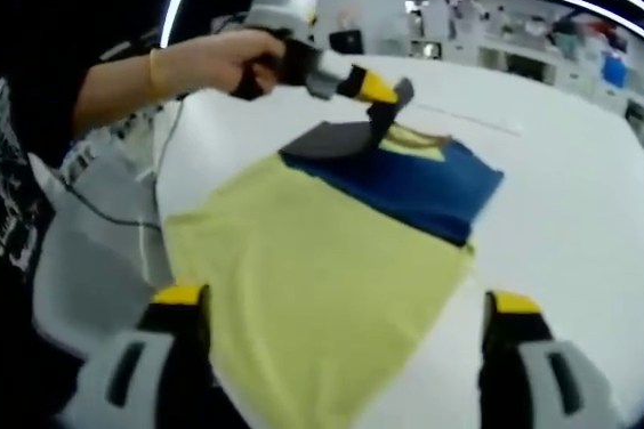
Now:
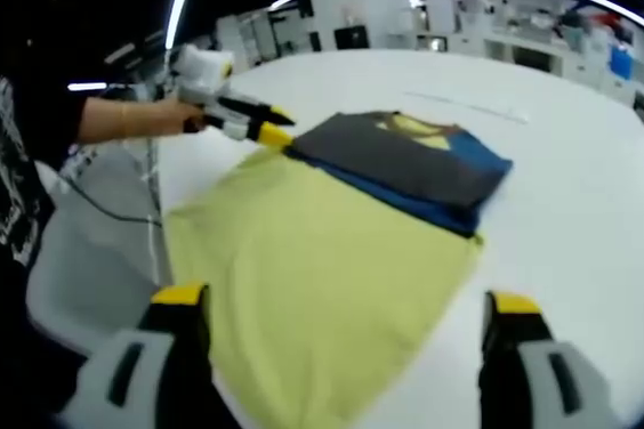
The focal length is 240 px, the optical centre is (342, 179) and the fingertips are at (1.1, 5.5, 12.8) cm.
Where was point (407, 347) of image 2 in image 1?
[404, 350]
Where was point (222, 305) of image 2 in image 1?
[223, 306]
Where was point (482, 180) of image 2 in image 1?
[475, 191]
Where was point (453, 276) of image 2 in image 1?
[446, 283]
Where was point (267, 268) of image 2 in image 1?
[270, 274]
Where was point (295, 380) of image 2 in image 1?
[300, 381]
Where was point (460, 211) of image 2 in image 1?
[453, 221]
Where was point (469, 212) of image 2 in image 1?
[462, 222]
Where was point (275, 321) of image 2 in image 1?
[280, 324]
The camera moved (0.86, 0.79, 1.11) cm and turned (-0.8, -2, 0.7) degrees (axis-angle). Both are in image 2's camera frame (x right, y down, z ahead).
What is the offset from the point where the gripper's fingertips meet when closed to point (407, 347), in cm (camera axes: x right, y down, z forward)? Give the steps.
Match in image 1: (404, 350)
Lens distortion: too large to triangulate
Estimated depth ≈ 13.6 cm
Right of the camera ≈ 4.6 cm
Down from the camera ≈ 12.0 cm
From the fingertips = (right, down, depth) - fingertips = (4.6, 12.0, 13.6) - (1.1, 5.5, 12.8) = (3.5, 6.5, 0.8) cm
Between the fingers? no
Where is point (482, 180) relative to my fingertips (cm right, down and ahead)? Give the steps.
Match in image 1: (475, 191)
Lens distortion: too large to triangulate
Estimated depth ≈ 24.3 cm
Right of the camera ≈ 16.1 cm
Down from the camera ≈ 0.2 cm
From the fingertips = (right, down, depth) - fingertips = (16.1, 0.2, 24.3) - (1.1, 5.5, 12.8) = (15.0, -5.3, 11.5) cm
Between the fingers? no
